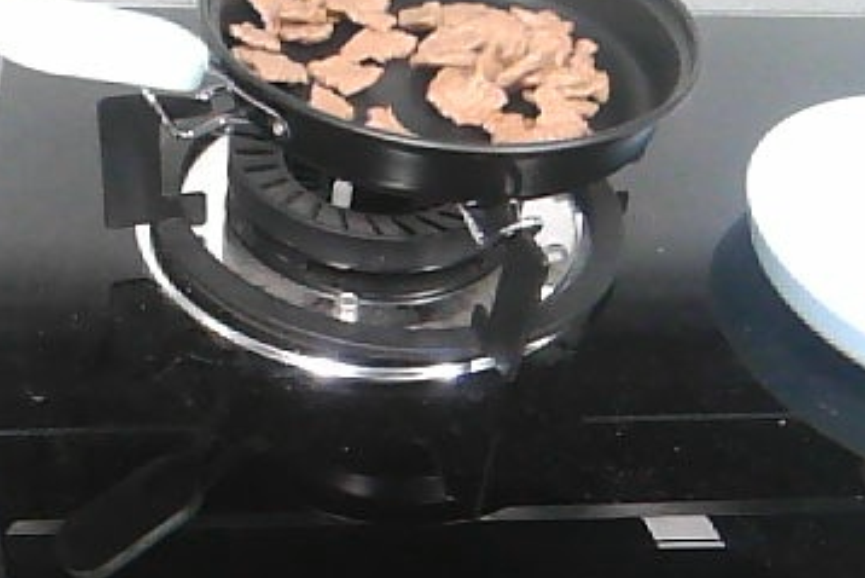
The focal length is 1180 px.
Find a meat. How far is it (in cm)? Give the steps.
Location: (349, 76)
Endpoints: (311, 64), (373, 83)
Apparent span = √((373 − 311)² + (83 − 64)²) = 65 px
Physical span ≈ 2.2 cm
Distance = focal length × physical span / apparent span = 1180 × 2.2 / 65 = 39.9 cm
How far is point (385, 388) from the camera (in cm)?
39.4
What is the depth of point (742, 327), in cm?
42.7
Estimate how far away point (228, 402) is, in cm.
38.5
